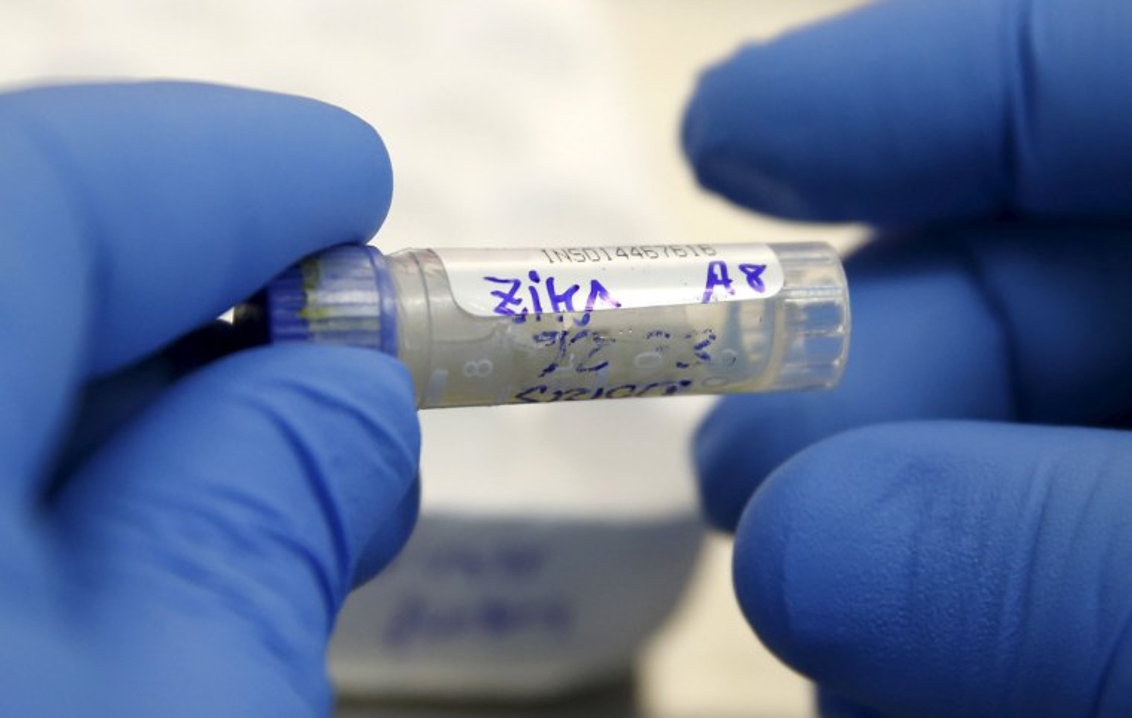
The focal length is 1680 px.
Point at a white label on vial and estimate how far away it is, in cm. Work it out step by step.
Pixel: (609, 277)
Endpoints: (449, 280), (779, 271)
Apparent size = √((779 - 449)² + (280 - 271)²) = 330 px
Physical size ≈ 2.5 cm
Distance = focal length · physical size / apparent size = 1680 · 2.5 / 330 = 12.7 cm
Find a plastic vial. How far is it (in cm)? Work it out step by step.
Pixel: (577, 319)
Endpoints: (237, 310), (845, 323)
Apparent size = √((845 - 237)² + (323 - 310)²) = 608 px
Physical size ≈ 4.7 cm
Distance = focal length · physical size / apparent size = 1680 · 4.7 / 608 = 13.0 cm
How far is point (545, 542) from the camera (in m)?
0.161
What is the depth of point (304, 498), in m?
0.117
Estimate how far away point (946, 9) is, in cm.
15.3
